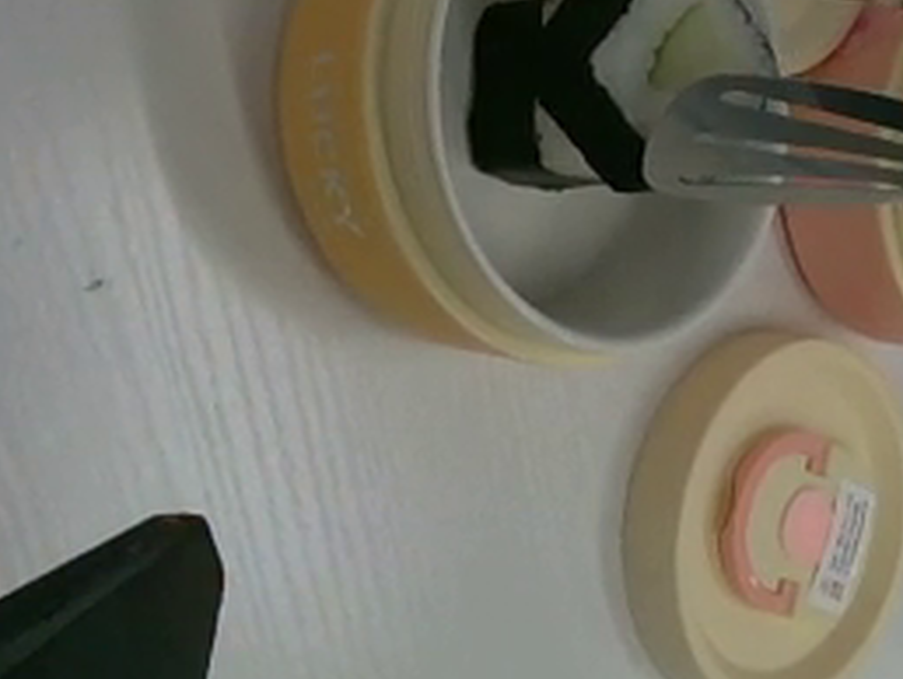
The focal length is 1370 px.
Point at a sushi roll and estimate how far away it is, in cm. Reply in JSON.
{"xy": [575, 75], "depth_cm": 28.0}
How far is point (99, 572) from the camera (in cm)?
12.4
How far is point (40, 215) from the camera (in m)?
0.264
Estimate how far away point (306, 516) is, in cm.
31.2
